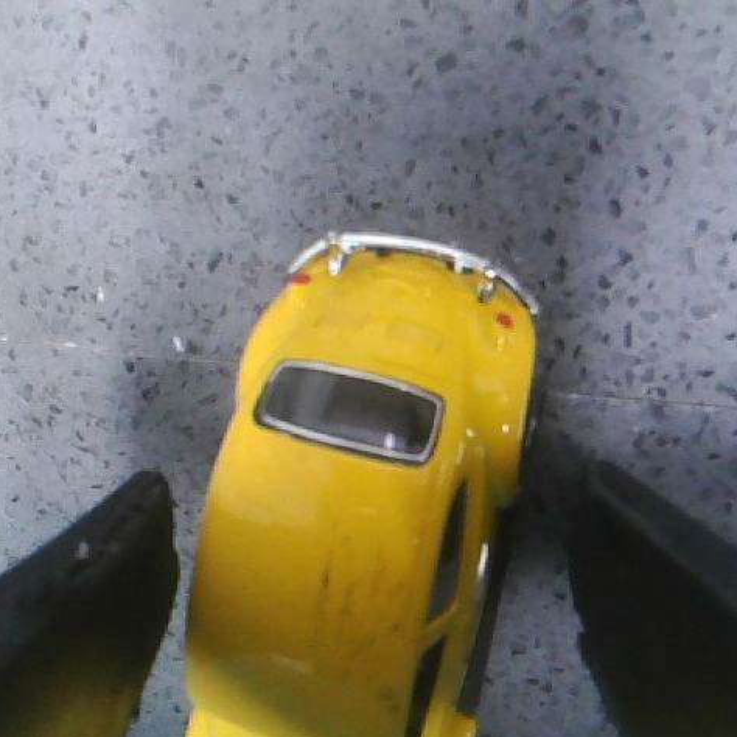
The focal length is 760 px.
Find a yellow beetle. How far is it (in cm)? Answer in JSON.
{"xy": [364, 475], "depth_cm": 9.4}
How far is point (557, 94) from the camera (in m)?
0.117
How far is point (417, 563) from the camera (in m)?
0.094
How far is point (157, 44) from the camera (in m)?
0.139
